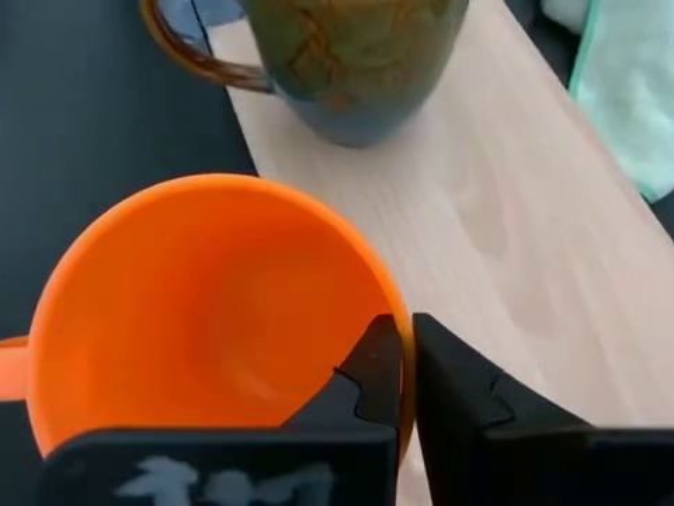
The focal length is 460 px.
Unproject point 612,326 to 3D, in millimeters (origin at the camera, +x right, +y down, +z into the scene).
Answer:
(135, 36, 214)

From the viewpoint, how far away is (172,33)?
0.215 meters

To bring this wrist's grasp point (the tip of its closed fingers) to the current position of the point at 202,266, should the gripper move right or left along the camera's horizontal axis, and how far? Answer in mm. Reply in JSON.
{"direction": "left", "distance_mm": 55}

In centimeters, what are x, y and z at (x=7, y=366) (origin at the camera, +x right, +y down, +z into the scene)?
(-7.5, 2.6, 10.6)

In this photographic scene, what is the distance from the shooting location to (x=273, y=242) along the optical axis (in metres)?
0.135

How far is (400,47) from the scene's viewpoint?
6.81 inches

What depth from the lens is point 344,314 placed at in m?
0.143

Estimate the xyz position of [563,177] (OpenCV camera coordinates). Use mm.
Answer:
(126, -42, 245)

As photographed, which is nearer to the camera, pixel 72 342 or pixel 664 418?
pixel 72 342

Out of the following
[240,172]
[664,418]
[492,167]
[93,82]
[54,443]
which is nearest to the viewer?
[54,443]

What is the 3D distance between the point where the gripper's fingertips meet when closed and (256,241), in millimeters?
52

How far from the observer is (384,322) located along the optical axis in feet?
0.318

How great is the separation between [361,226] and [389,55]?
0.295ft

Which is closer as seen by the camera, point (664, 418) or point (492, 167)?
point (664, 418)

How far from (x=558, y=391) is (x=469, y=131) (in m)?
0.146

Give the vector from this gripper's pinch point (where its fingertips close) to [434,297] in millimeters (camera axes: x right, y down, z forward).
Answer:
(33, 3, 115)

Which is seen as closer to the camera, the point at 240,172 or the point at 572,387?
the point at 572,387

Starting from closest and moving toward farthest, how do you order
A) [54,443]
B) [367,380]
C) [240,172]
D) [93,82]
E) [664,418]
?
[367,380] → [54,443] → [664,418] → [240,172] → [93,82]

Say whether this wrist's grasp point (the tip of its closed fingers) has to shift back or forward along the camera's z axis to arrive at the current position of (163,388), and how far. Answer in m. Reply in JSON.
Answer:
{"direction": "forward", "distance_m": 0.022}

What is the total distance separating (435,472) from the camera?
7.9 cm

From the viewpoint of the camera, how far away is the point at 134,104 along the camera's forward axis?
32.8 centimetres

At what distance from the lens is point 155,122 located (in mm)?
322

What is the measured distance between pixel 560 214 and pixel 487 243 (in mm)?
45

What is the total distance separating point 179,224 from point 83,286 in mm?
26

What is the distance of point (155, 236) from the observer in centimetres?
11.4

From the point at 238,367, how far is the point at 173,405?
24 millimetres

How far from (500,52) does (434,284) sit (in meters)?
0.162
